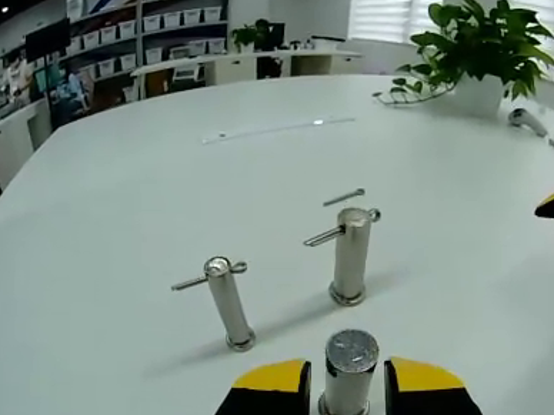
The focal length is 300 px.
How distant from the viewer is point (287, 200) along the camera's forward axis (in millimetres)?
312

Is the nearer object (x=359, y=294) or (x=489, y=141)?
(x=359, y=294)

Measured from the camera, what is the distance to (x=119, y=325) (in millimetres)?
187

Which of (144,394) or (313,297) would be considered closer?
(144,394)

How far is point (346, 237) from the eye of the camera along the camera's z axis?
167 mm

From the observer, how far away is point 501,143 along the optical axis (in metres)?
0.491

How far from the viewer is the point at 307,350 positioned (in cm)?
16.6

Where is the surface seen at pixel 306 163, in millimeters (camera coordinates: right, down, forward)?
(37, -57, 389)

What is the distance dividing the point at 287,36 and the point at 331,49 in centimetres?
189.7

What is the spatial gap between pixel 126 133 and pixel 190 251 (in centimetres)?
47.0

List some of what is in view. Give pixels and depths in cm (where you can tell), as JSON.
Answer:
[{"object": "table", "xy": [107, 216], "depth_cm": 31.2}, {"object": "bare pin", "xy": [349, 367], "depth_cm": 9.2}, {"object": "loose cotter", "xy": [346, 196], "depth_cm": 30.8}, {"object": "cotter pin", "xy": [197, 280]}]

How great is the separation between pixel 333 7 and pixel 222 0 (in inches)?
72.20

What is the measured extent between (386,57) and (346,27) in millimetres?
1050

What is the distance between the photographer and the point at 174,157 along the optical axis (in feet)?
1.423

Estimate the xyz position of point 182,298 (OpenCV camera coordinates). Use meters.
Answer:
(-0.071, 0.064, 0.207)

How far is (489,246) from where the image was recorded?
0.749 feet

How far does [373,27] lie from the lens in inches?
128.45

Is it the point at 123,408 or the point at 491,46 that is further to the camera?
the point at 491,46
